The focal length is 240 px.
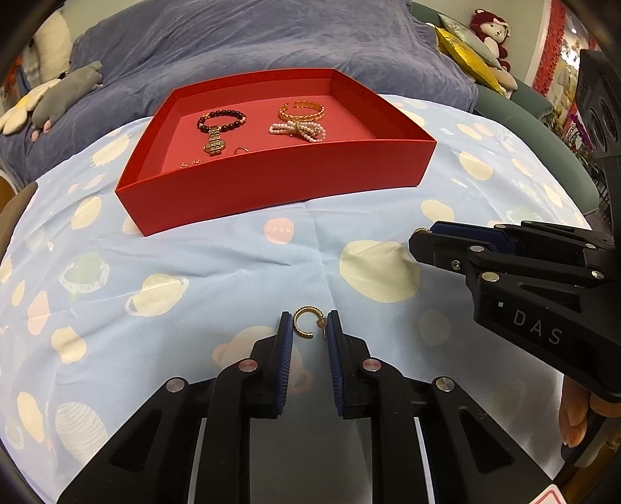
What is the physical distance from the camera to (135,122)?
0.857 ft

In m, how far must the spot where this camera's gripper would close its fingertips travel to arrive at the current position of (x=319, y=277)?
0.028

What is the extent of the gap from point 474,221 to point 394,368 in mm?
182

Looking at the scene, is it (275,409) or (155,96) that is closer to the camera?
(275,409)

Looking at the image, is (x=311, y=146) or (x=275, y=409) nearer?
(x=275, y=409)

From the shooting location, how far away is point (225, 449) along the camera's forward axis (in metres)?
0.040

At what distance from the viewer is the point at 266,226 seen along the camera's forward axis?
0.503 feet

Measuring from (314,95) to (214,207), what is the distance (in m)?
0.273

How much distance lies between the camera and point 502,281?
6.0 centimetres

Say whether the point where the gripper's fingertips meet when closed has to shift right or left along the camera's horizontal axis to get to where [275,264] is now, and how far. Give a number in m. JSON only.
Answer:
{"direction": "left", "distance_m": 0.022}

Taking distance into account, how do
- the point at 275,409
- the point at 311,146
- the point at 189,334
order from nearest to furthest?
the point at 275,409 → the point at 189,334 → the point at 311,146

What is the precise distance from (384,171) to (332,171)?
0.045 metres

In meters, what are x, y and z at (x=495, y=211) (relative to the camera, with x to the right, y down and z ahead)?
(0.197, -0.053, 0.199)

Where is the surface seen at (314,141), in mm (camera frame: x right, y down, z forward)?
(3, -121, 223)

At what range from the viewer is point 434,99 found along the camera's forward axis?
2.427ft

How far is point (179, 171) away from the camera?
0.399 feet

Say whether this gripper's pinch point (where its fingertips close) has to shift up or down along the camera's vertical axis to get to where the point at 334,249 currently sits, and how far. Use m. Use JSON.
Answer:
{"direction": "up", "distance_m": 0.042}

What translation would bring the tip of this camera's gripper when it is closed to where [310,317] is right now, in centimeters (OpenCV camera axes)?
(-0.1, -0.4, -0.1)

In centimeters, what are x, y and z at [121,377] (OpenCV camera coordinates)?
(-11.2, 6.8, 9.5)

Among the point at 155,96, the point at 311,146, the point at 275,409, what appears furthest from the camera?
the point at 155,96

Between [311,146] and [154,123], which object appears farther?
[154,123]

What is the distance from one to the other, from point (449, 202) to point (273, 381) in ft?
0.696

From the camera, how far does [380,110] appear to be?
0.213 meters

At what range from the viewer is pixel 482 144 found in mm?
297

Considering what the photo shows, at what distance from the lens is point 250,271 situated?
142mm

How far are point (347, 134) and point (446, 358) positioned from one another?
0.236 m

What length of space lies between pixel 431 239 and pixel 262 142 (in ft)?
0.632
